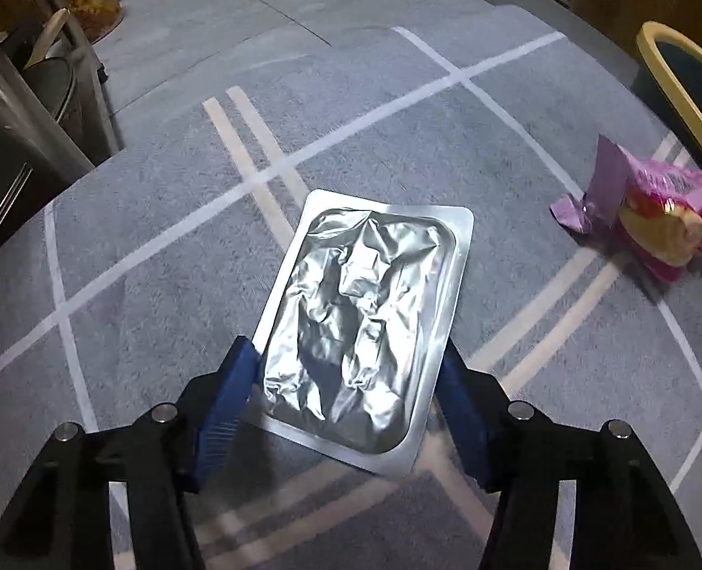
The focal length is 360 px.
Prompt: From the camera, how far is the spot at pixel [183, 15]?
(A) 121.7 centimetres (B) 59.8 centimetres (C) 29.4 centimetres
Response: (B) 59.8 centimetres

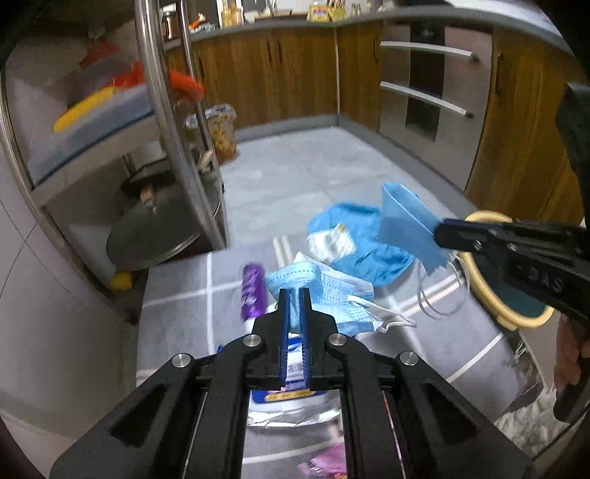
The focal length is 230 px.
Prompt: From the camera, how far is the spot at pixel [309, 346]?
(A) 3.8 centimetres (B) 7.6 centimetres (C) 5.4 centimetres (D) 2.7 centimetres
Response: (B) 7.6 centimetres

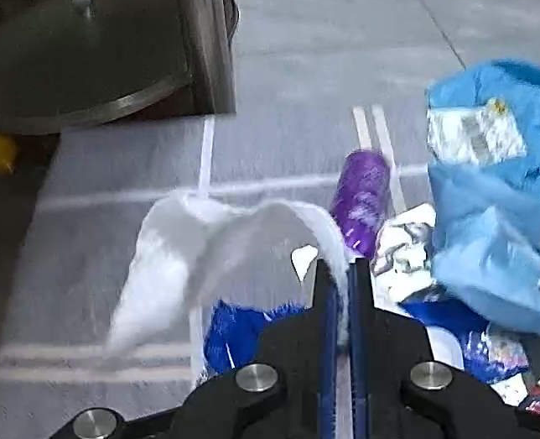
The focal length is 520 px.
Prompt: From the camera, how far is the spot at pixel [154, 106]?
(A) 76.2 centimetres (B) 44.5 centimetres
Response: (B) 44.5 centimetres

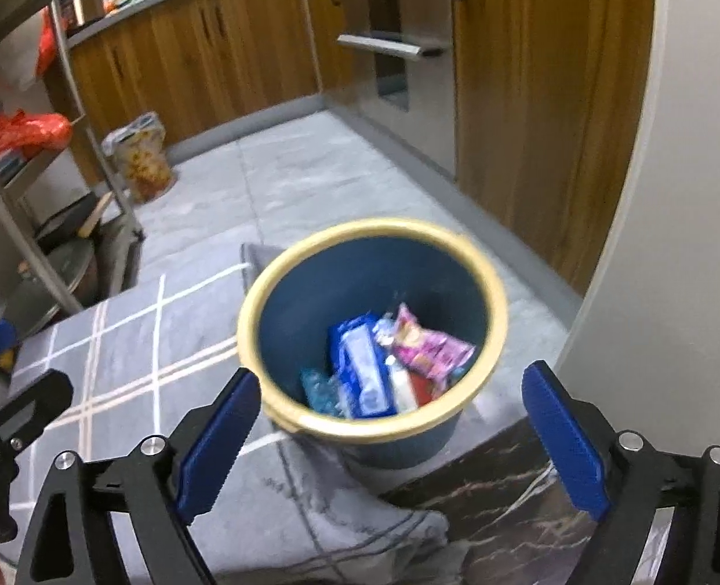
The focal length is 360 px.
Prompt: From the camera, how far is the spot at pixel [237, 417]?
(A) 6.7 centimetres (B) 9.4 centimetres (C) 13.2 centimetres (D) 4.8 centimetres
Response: (B) 9.4 centimetres

